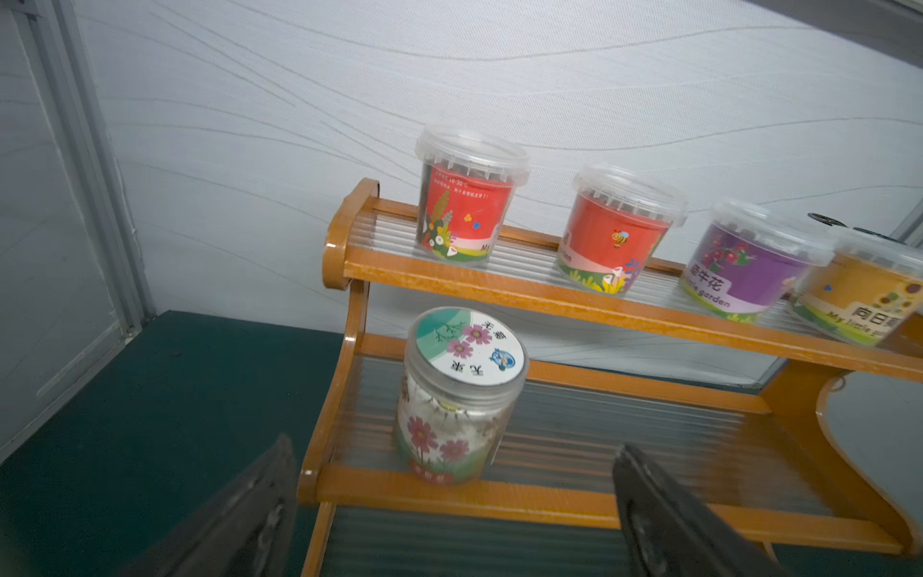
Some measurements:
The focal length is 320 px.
the dark green counter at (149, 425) distance from lens (centimeters): 36
the jar real width (centimeters): 7
the orange-brown shelf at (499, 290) distance to camera (centimeters): 18
range to the jar (centimeters): 19
